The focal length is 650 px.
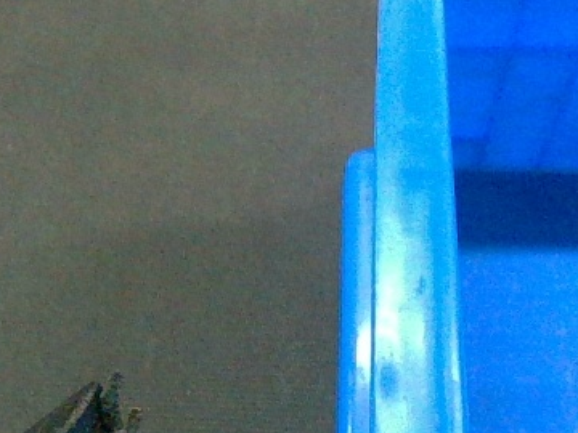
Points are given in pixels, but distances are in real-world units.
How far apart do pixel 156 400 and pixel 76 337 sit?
0.051 meters

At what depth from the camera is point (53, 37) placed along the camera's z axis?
1.396 feet

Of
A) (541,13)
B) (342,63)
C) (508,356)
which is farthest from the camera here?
(342,63)

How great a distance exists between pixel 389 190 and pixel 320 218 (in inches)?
8.09

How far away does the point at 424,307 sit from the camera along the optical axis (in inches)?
4.11

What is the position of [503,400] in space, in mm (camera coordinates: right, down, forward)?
(88, 75, 256)

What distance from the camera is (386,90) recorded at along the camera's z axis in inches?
5.30

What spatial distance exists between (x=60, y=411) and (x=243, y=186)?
25.4 cm

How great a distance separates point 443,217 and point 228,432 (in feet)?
0.599

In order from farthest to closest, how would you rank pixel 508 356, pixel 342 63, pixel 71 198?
1. pixel 342 63
2. pixel 71 198
3. pixel 508 356

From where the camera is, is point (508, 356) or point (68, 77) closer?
point (508, 356)

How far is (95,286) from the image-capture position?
31.3 centimetres

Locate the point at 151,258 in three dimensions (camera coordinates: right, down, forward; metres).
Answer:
(-0.066, 0.021, 0.319)

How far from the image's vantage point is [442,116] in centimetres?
12.9

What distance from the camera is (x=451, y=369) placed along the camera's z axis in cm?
9.8

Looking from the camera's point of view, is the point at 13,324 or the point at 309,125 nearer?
the point at 13,324

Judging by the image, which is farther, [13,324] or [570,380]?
[13,324]

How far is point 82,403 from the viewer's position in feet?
0.301

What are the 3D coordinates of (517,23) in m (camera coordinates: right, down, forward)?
(0.083, -0.070, 0.236)

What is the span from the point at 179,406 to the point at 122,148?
0.507 feet

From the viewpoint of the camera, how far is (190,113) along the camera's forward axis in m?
0.376

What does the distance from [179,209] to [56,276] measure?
2.62 inches

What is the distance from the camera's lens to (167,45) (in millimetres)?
412
